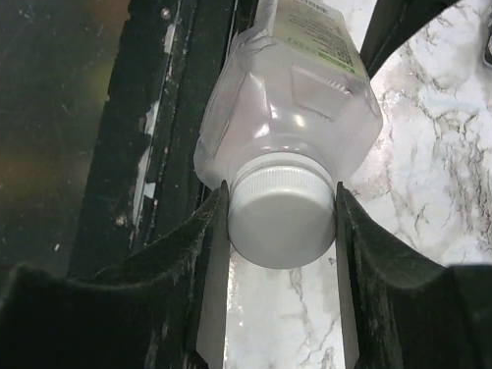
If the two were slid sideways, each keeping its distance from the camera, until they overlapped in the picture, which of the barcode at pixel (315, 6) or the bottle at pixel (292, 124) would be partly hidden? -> the barcode
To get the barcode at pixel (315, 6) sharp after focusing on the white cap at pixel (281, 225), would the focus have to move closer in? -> no
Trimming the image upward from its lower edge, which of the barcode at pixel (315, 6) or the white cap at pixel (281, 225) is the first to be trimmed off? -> the white cap
